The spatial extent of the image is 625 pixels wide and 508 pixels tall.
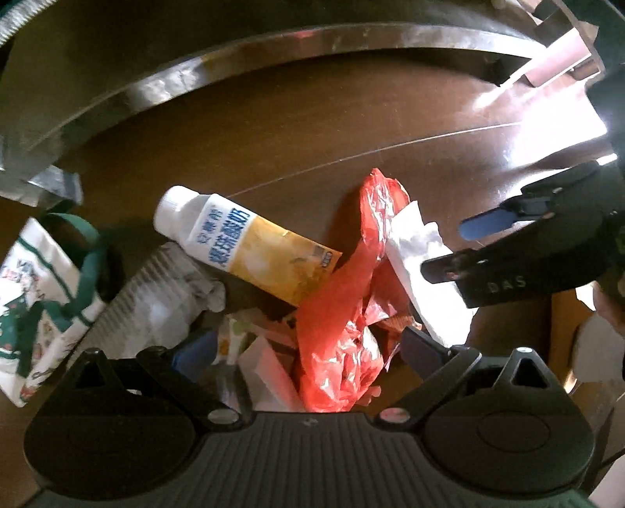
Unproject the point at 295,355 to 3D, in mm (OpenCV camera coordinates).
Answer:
(-9, 63, 187)

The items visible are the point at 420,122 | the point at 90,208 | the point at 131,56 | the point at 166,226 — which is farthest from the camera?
the point at 420,122

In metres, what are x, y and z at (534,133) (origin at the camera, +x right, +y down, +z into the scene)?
(0.327, -0.184, 0.299)

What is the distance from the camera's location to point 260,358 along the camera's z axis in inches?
7.05

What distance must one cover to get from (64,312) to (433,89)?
440mm

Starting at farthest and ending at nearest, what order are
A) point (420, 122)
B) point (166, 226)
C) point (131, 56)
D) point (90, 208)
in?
point (420, 122), point (90, 208), point (166, 226), point (131, 56)

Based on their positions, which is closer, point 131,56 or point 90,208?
point 131,56

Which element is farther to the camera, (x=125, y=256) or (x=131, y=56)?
(x=125, y=256)

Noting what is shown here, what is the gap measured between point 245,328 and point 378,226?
110 mm

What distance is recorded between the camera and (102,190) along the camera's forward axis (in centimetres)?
21.7

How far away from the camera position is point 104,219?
8.53 inches

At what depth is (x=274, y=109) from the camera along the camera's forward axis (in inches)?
9.62

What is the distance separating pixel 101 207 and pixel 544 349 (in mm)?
522

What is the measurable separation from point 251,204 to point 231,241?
6.3 centimetres

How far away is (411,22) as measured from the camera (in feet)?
0.498

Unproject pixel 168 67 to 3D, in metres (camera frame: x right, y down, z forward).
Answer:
(-0.081, -0.112, 0.127)

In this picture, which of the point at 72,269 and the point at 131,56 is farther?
the point at 72,269

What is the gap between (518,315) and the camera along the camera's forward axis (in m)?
0.272

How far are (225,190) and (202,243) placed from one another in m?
0.071

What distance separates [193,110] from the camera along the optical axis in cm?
23.3

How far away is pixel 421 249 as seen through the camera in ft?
0.721

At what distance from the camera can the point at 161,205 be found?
0.187 meters

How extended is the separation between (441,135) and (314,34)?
187 mm
